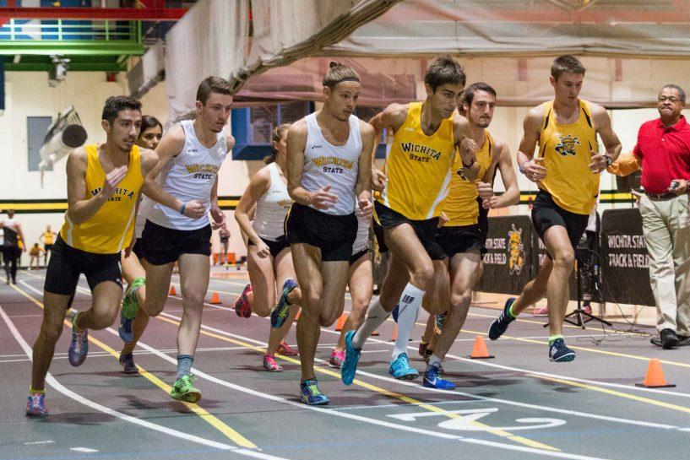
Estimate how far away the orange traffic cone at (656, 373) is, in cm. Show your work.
Endpoints: (636, 384), (675, 384)
Actual size ≈ 26.7 cm
Size in pixels = 675 - 636 = 39 px
Focal length ≈ 2130 px
Distance from the camera = focal length × actual size / size in pixels = 2130 × 26.7 / 39 = 1458.2 cm
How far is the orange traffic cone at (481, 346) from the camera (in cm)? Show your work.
Endpoints: (470, 357), (493, 357)
Actual size ≈ 21.0 cm
Size in pixels = 493 - 470 = 23 px
Distance from the camera = focal length × actual size / size in pixels = 2130 × 21.0 / 23 = 1944.8 cm
